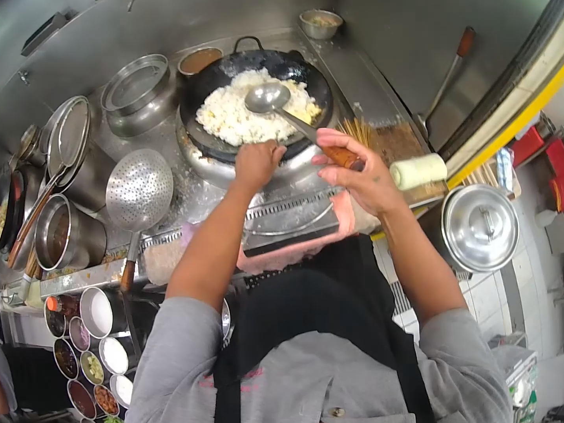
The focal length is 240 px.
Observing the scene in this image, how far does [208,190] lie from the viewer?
2.357ft

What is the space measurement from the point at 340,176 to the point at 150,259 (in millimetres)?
555

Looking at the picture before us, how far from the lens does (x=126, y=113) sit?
742 mm

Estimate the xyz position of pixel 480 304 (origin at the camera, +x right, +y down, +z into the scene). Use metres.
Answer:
(1.376, 0.649, 1.161)

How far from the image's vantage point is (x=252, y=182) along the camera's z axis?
46.8 centimetres

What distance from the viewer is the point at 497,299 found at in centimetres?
114.3

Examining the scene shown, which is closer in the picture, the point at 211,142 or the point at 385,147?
the point at 211,142

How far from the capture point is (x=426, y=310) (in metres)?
0.330

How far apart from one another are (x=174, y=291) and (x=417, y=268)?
372mm

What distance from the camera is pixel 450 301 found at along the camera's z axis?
30.5 cm

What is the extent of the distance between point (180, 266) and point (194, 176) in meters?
0.452

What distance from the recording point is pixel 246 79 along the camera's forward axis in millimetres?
686

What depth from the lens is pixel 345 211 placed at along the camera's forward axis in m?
0.613

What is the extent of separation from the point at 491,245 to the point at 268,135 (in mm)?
913

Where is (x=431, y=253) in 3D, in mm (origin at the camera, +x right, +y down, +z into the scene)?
(229, 64, 315)

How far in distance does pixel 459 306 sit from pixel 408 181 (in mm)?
375

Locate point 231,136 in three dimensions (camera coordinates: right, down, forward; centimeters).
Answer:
(-14.3, -20.9, 64.0)

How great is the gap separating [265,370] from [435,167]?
0.667 meters

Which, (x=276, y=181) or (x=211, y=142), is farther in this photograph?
(x=276, y=181)

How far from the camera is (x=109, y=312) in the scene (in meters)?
0.495
